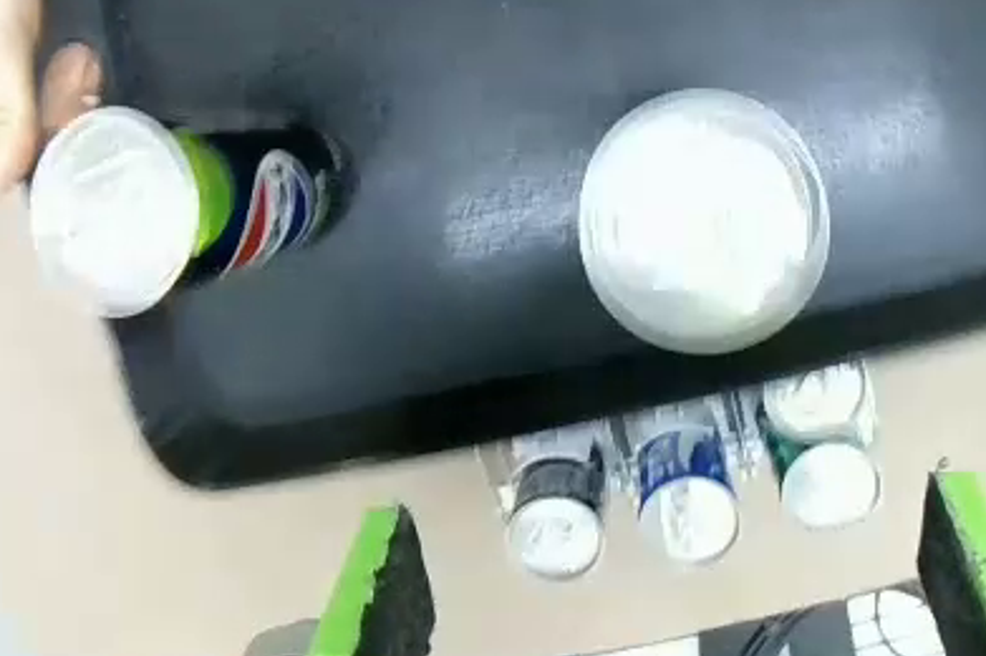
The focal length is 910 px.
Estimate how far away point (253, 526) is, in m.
0.612
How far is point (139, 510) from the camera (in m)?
0.616
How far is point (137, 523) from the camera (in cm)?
61.8
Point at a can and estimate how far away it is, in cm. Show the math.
Location: (684, 475)
Opposite edges: (642, 491), (733, 487)
Apparent size = sqrt((733 - 642)^2 + (491 - 487)^2) = 91 px
Physical size ≈ 4.5 cm
Depth = focal length * physical size / apparent size = 910 * 4.5 / 91 = 45.0 cm
